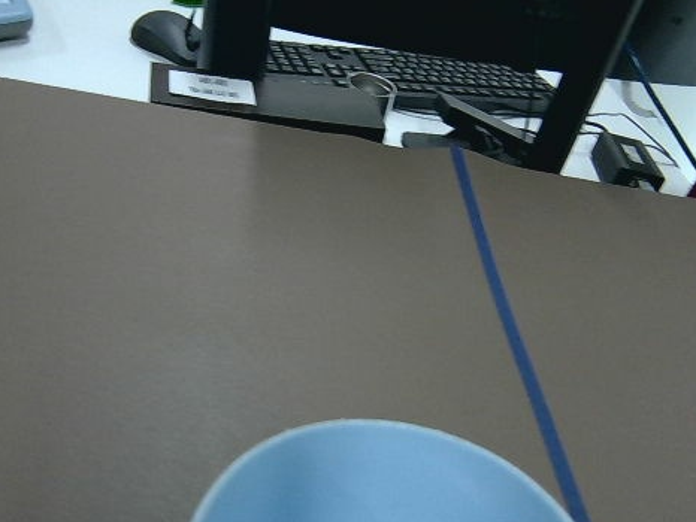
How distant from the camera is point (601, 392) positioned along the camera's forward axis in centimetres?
40.3

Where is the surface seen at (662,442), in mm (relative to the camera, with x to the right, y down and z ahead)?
(171, 99, 385)

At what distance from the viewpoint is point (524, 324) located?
0.433 m

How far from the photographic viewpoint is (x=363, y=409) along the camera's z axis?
13.69 inches

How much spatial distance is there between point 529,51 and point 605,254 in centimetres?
25.5

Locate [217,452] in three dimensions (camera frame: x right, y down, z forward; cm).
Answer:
(-5.9, 8.7, 30.6)

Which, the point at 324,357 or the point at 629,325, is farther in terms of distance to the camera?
the point at 629,325

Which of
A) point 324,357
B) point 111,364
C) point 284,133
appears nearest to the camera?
point 111,364

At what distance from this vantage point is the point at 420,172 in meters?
0.545

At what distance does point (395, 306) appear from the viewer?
41.4 cm

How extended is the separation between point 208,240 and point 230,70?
1.024 ft

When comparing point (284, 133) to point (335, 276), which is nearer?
point (335, 276)

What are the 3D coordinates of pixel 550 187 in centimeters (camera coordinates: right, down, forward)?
(16.6, -6.1, 57.8)

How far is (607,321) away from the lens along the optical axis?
45.7 centimetres

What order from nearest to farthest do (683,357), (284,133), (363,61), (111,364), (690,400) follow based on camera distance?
(111,364) < (690,400) < (683,357) < (284,133) < (363,61)

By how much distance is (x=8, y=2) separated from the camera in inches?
30.45

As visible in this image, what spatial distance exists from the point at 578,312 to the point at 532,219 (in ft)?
0.326

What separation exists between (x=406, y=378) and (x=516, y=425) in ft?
0.201

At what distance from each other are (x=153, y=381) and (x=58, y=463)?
0.194ft

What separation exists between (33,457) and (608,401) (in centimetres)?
30.3

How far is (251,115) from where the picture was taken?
62.1cm

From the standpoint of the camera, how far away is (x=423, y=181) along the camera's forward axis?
537 mm

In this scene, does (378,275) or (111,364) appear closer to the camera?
(111,364)
